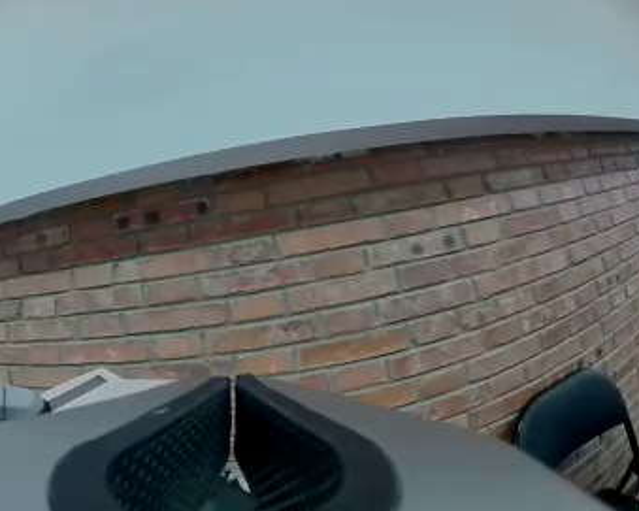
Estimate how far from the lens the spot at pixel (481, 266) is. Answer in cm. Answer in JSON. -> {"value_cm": 67.2}
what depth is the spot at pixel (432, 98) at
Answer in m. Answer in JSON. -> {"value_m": 0.555}
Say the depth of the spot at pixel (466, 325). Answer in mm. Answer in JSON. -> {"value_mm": 644}
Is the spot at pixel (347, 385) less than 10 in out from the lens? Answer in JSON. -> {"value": false}
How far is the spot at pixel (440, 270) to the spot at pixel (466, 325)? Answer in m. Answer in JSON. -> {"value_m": 0.137}
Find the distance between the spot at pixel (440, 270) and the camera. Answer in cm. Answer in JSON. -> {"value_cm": 65.4}
